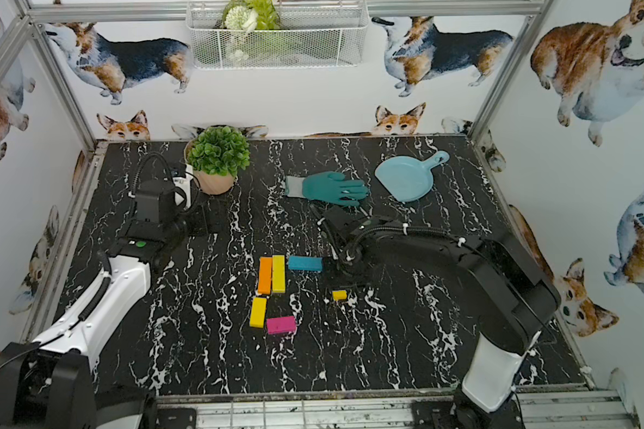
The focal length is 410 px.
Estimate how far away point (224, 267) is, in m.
0.97
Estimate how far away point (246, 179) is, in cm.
114.9
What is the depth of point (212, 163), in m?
0.97
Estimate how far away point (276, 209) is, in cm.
107.7
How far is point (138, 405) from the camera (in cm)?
64.0
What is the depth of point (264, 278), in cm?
94.2
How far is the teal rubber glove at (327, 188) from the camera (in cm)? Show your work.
Endpoints: (285, 184), (369, 191)
True span ≈ 22.9 cm
Span in the image = √((369 - 285)² + (191 - 184)²) = 84 px
Depth = focal length · true span / span in the image = 410 · 22.9 / 84 = 111.8 cm
